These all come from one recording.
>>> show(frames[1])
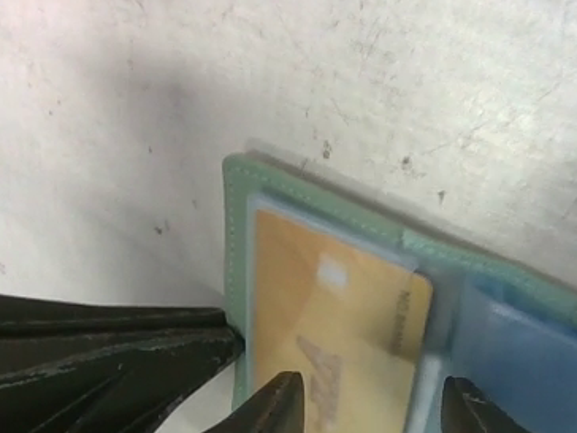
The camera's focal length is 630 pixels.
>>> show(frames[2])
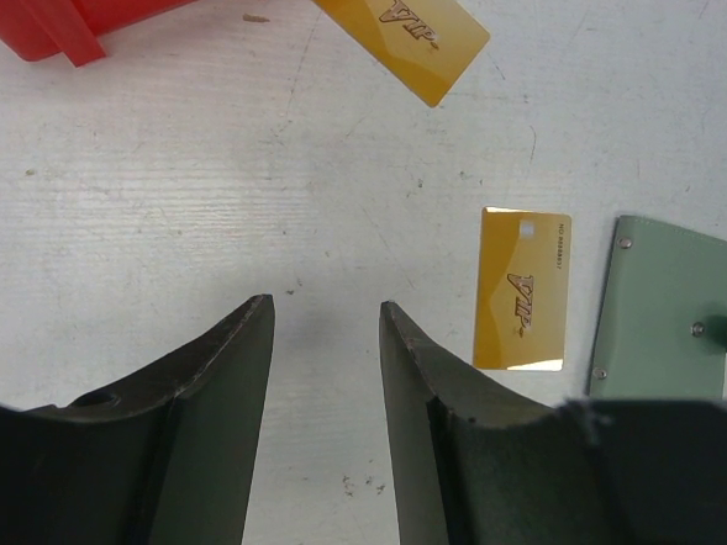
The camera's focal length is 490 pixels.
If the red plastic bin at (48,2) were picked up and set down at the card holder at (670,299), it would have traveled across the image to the right.
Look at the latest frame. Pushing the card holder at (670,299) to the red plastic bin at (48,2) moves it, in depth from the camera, closer
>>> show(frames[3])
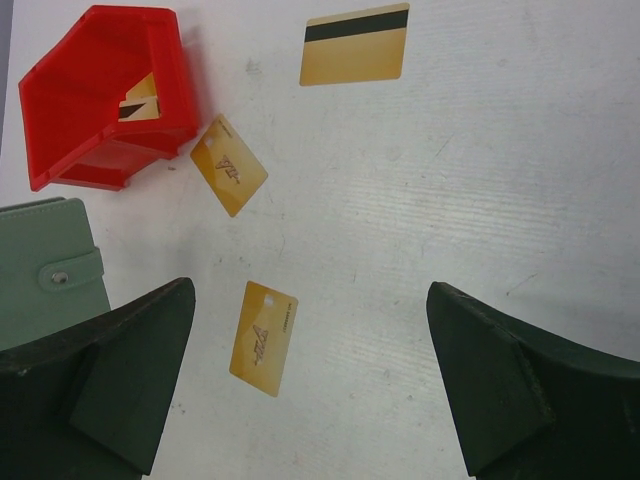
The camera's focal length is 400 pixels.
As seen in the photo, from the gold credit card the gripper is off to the right.
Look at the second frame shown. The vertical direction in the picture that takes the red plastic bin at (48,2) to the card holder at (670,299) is down.
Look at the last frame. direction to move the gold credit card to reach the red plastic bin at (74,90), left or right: left
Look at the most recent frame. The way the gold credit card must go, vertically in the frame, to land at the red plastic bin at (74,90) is up.
